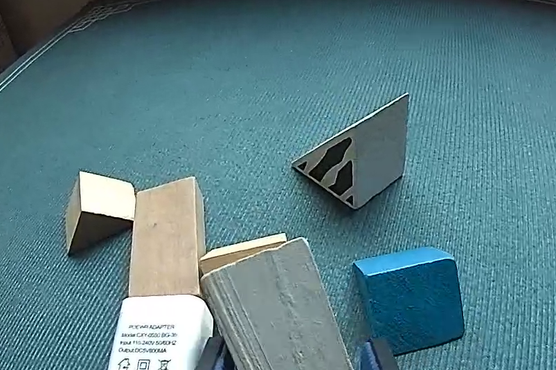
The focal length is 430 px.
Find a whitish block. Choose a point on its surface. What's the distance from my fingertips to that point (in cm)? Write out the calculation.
Where the fingertips would meet: pixel (304, 354), depth ≈ 12.9 cm
Whitish block: pixel (268, 302), depth ≈ 10.8 cm
Forward = object depth - fingertip depth = 10.8 - 12.9 = -2.1 cm
Right of the fingertips ≈ -0.9 cm
Down from the fingertips ≈ -2.0 cm
Distance = sqrt(forward^2 + right^2 + down^2) = sqrt((-2.1)^2 + (-0.9)^2 + (-2.0)^2) = 3.0 cm
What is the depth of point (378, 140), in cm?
15.1
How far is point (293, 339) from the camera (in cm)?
11.0
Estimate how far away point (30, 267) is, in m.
0.174
